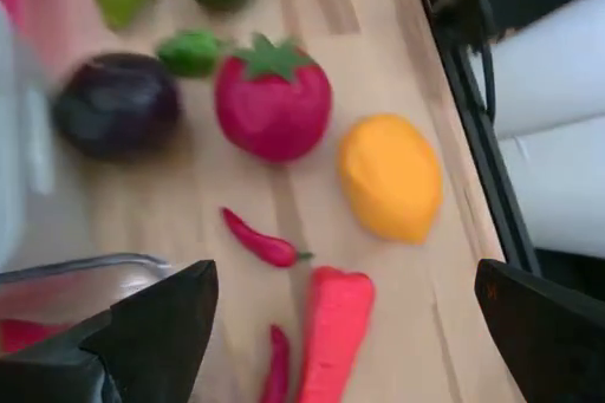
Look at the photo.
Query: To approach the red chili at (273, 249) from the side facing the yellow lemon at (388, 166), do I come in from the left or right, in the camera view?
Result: Right.
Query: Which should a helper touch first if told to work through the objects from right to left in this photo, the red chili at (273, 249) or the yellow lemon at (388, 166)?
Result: The yellow lemon.
